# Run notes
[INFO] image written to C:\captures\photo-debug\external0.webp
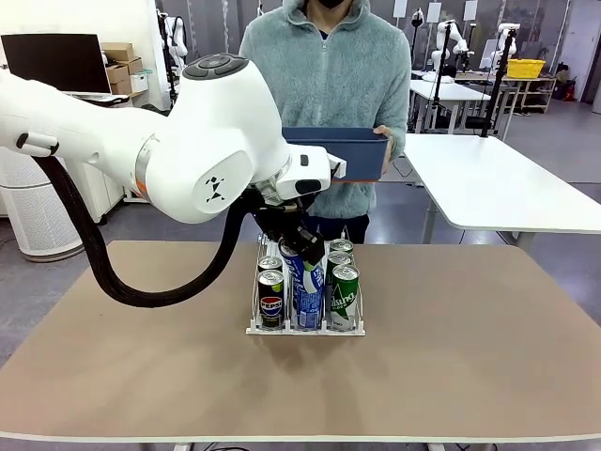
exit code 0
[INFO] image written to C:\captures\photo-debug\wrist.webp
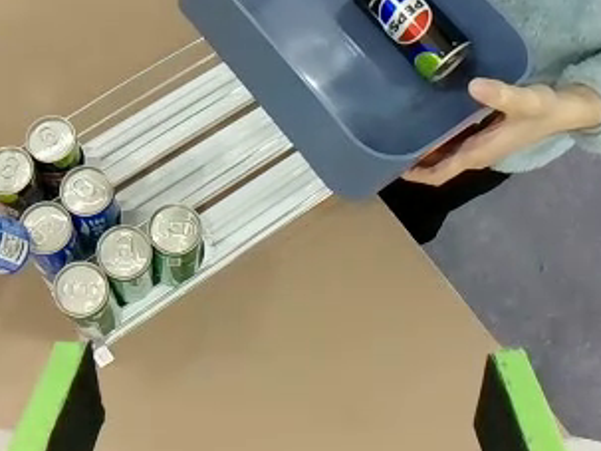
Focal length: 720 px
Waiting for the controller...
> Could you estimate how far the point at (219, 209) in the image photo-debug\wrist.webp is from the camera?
~32.1 inches.
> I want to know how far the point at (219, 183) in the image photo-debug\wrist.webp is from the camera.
~32.5 inches.
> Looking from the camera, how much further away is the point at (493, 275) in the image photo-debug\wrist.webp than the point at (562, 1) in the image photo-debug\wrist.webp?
~47.1 inches.
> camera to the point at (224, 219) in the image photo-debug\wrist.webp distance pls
~32.0 inches.
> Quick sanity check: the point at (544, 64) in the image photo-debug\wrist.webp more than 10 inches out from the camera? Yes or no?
Yes.
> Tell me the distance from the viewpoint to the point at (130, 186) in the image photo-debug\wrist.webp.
~31.8 inches.
